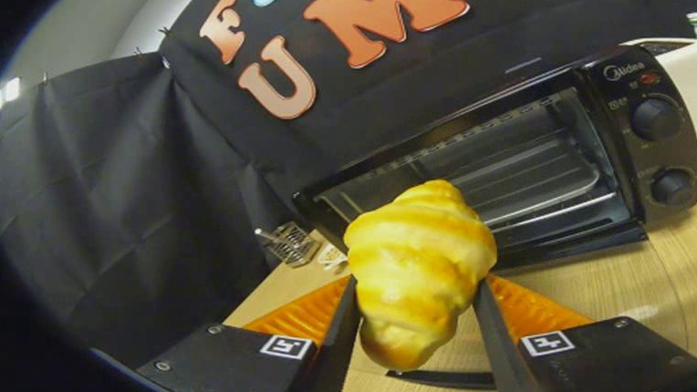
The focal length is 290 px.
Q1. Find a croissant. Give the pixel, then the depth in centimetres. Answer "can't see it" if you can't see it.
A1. 417,271, 12.1 cm

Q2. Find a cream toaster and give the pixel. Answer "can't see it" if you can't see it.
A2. can't see it

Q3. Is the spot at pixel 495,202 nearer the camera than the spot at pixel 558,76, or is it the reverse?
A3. The spot at pixel 558,76.

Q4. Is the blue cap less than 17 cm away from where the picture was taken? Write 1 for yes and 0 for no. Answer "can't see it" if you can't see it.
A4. can't see it

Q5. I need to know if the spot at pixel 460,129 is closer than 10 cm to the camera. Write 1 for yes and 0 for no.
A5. 0

